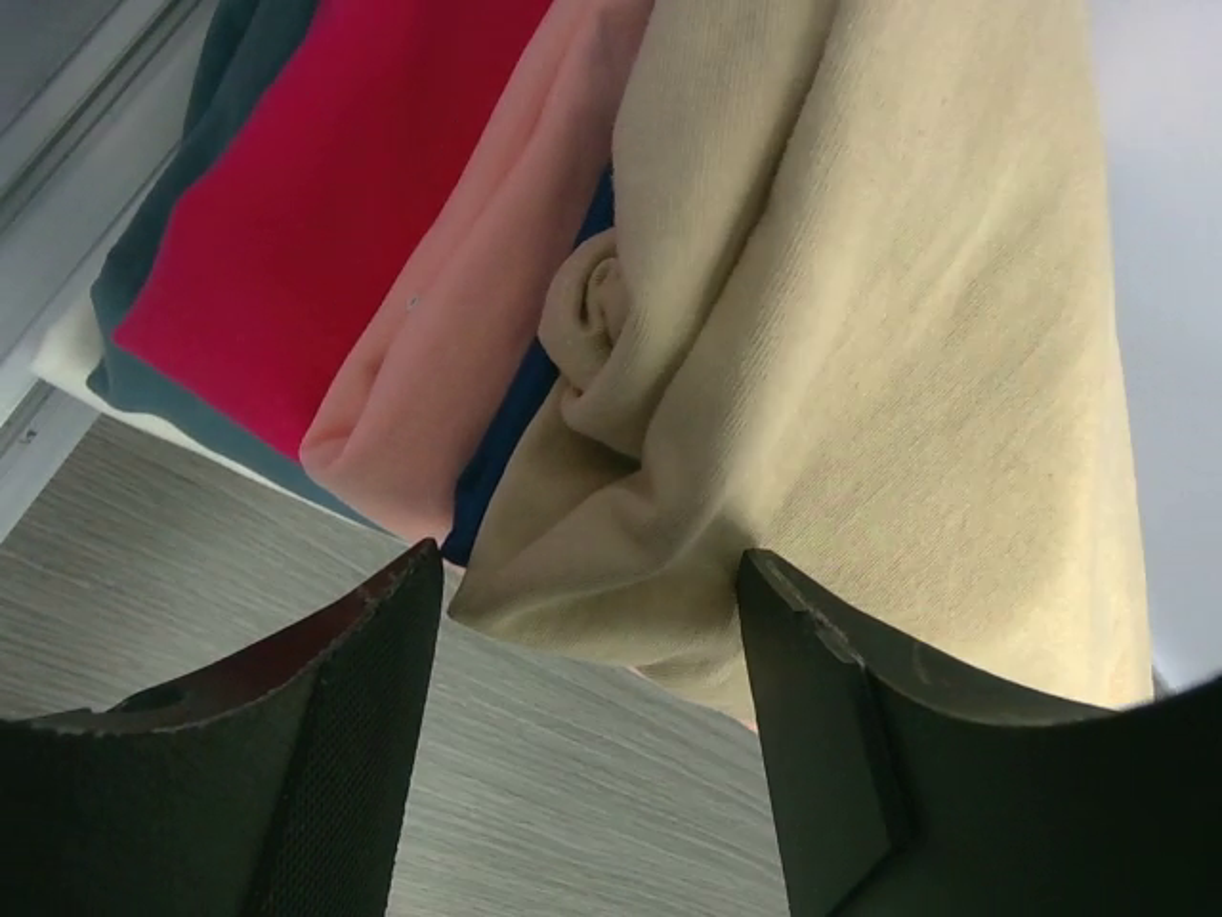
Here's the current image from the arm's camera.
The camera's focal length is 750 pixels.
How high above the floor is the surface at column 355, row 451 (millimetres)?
The surface at column 355, row 451 is 109 millimetres above the floor.
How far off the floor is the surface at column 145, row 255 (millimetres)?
Relative to the floor, the height of the surface at column 145, row 255 is 69 millimetres.
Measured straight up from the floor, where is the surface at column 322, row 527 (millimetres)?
Relative to the floor, the height of the surface at column 322, row 527 is 0 millimetres.
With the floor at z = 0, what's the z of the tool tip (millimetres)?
The tool tip's height over the floor is 147 millimetres.
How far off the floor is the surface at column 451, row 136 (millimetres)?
The surface at column 451, row 136 is 99 millimetres above the floor.
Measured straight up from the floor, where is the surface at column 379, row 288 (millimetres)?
Measured up from the floor, the surface at column 379, row 288 is at 95 millimetres.
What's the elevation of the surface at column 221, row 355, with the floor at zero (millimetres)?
The surface at column 221, row 355 is 81 millimetres above the floor.
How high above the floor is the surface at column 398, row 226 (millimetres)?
The surface at column 398, row 226 is 98 millimetres above the floor.
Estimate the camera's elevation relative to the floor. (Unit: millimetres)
The camera is 271 millimetres above the floor.
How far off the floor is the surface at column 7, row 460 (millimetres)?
The surface at column 7, row 460 is 0 millimetres above the floor.
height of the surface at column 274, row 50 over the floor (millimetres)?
The surface at column 274, row 50 is 72 millimetres above the floor.
